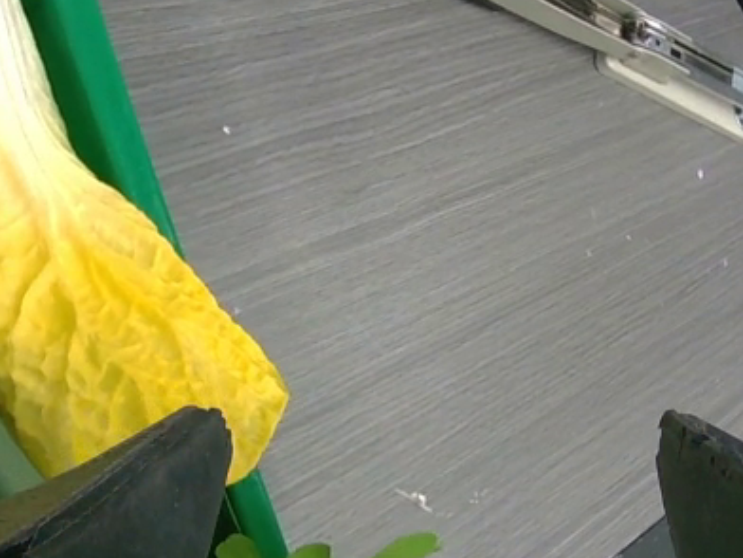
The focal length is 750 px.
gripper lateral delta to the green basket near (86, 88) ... left 10cm
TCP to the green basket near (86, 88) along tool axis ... 11cm
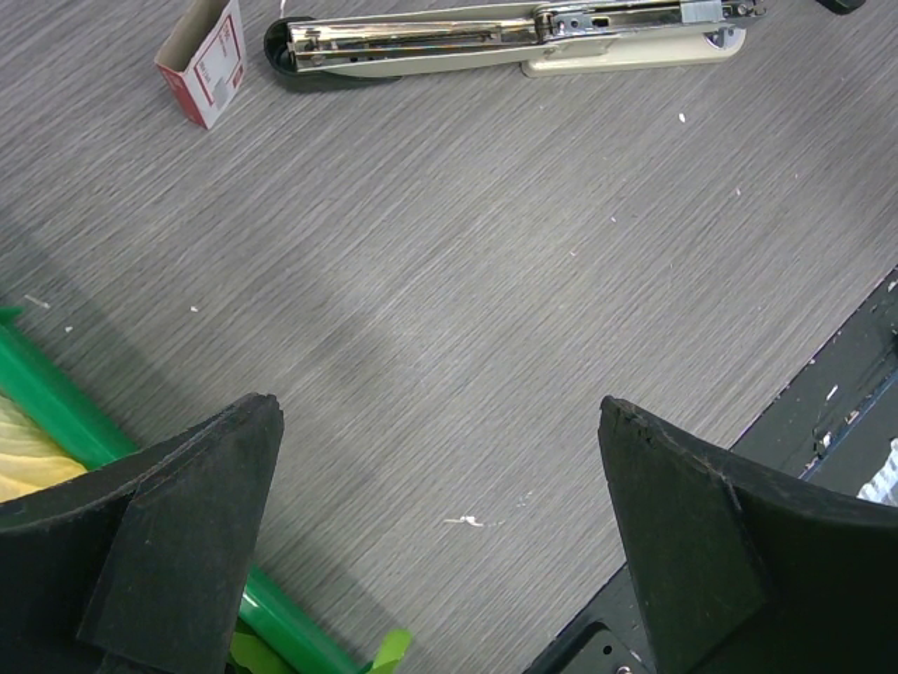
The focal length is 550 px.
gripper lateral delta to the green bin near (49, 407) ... left 15cm
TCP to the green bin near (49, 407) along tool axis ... 3cm
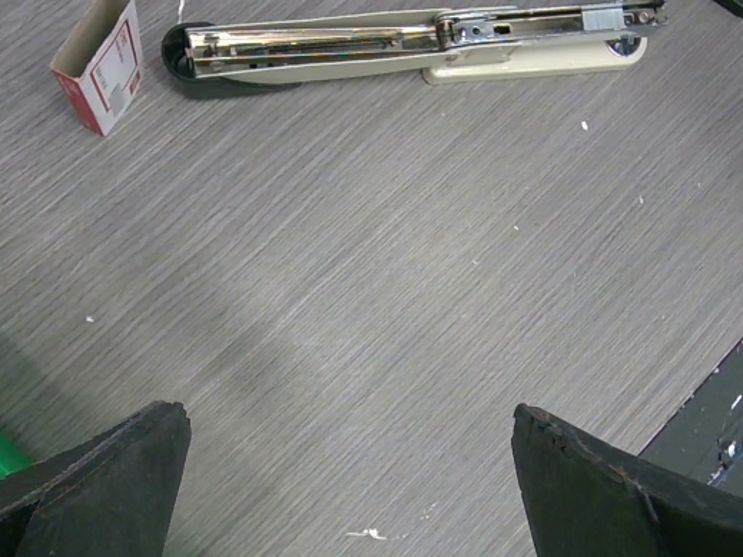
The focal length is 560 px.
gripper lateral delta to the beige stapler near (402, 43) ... right 3cm
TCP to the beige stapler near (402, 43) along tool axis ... 22cm
